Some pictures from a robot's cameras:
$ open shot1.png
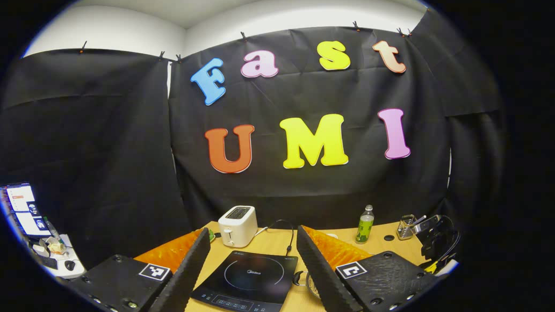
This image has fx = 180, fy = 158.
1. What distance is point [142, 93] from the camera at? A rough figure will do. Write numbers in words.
Thirty-one inches
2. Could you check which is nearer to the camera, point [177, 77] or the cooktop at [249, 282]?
The cooktop at [249, 282]
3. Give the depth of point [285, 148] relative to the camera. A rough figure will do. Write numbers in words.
Thirty-five inches
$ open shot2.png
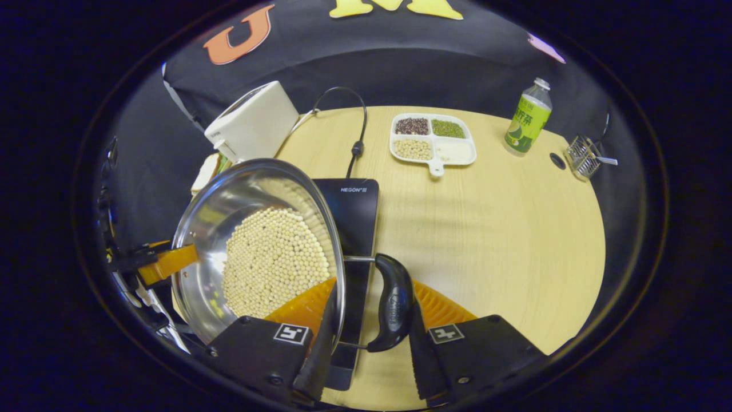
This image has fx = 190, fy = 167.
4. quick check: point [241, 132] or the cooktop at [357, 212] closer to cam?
The cooktop at [357, 212]
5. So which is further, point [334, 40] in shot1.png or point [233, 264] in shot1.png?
Point [334, 40] in shot1.png
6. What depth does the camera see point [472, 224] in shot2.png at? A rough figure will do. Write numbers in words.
Nine inches
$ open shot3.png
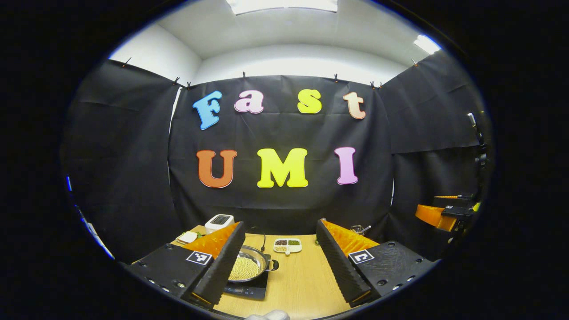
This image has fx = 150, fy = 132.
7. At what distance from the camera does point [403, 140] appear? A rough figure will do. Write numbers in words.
Thirty-one inches
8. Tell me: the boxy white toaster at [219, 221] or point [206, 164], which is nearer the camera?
The boxy white toaster at [219, 221]
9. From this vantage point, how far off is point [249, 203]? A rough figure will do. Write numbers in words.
Thirty-six inches
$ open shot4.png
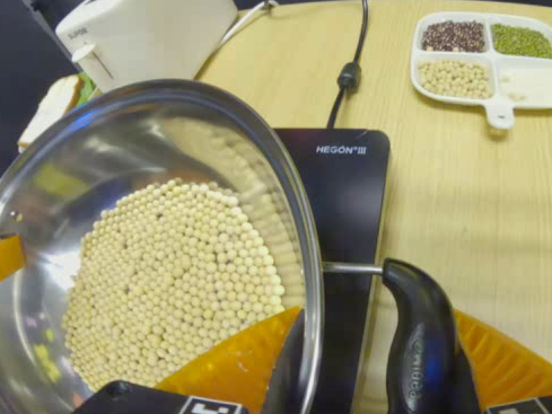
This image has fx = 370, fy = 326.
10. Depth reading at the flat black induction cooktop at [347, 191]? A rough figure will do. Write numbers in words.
Eight inches
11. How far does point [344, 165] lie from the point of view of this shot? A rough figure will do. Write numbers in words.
Nine inches
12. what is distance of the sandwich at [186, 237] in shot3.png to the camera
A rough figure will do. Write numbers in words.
Twenty-two inches
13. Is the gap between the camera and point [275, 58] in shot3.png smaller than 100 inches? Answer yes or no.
Yes
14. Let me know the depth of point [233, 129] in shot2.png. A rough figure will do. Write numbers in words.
Nine inches
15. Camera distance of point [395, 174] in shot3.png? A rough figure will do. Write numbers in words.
Thirty-four inches
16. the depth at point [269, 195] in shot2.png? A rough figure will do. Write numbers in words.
Eight inches
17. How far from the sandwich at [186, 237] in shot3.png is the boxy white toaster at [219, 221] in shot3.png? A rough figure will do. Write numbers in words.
Ten inches
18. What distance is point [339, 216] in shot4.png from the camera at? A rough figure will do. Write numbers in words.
Eight inches
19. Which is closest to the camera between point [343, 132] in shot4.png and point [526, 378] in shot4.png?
Point [526, 378] in shot4.png
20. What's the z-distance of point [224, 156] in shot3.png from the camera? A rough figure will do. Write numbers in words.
Thirty-seven inches
